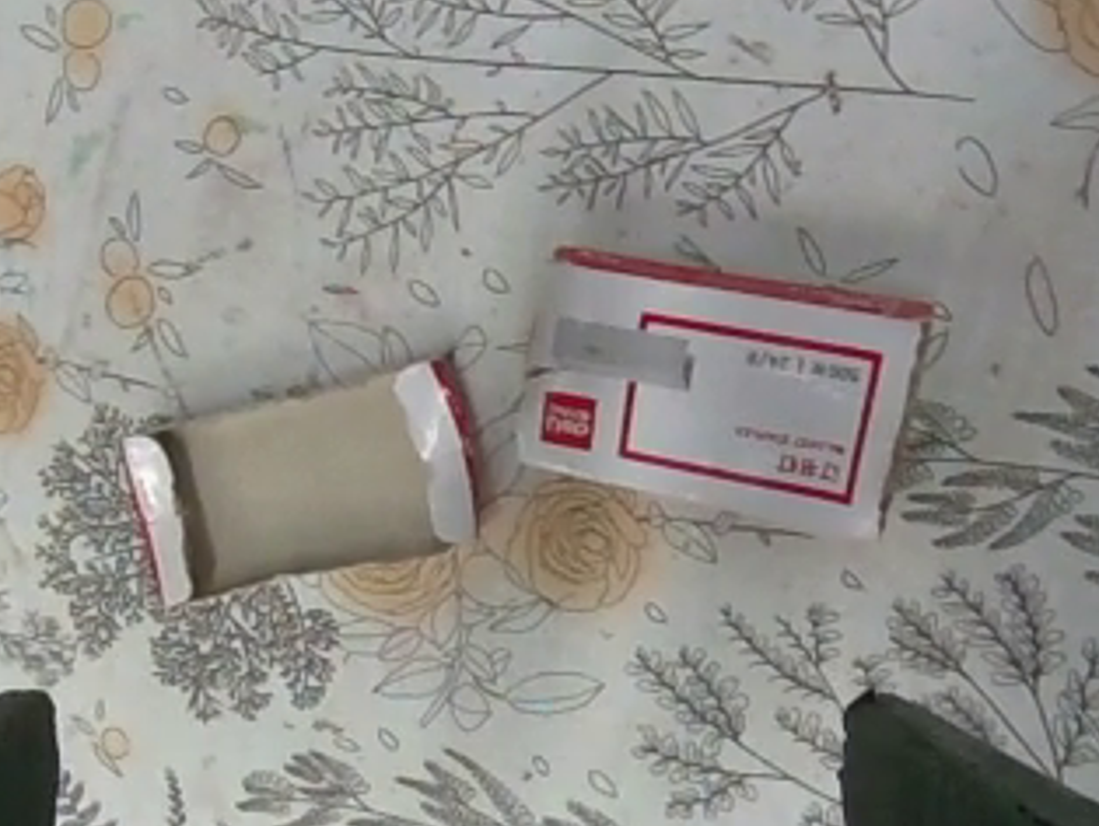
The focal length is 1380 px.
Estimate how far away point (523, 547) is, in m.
0.274
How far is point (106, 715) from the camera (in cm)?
32.1
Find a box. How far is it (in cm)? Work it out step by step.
Location: (747, 397)
Endpoints: (530, 364), (900, 422)
Size in pixels = √((900 − 530)² + (422 − 364)²) = 375 px
True size ≈ 6.5 cm
Depth = focal length × true size ÷ size in pixels = 1380 × 6.5 ÷ 375 = 23.9 cm
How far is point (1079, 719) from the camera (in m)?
0.238
